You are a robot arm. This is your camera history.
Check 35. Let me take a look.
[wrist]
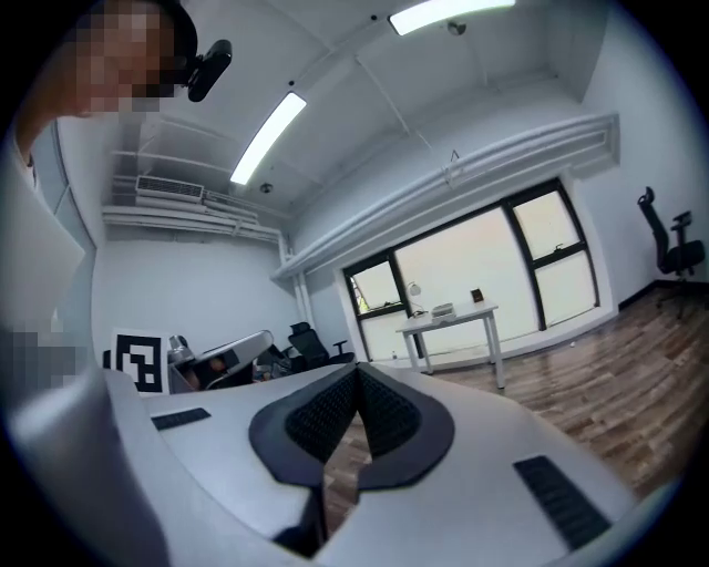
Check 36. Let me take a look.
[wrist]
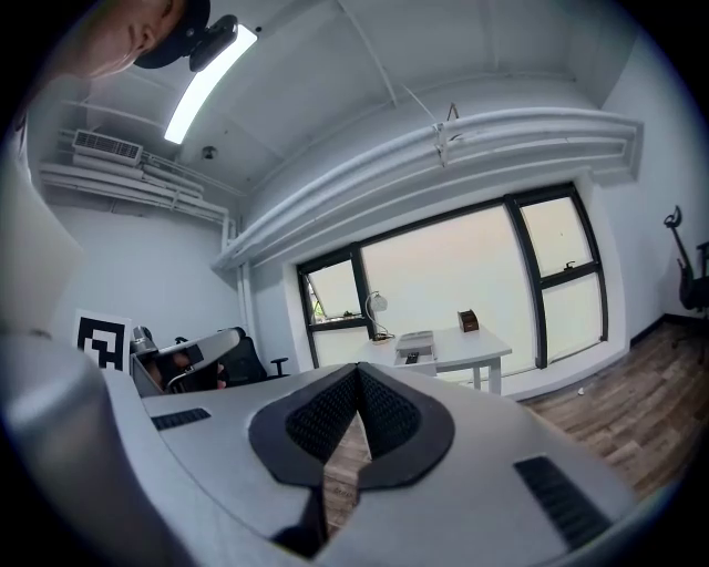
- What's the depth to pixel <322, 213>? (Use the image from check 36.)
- Pixel <322, 213> sits about 4.8 feet away.
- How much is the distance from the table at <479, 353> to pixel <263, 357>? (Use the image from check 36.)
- 8.5 feet
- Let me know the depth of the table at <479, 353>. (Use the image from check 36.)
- The depth is 2.0 feet.
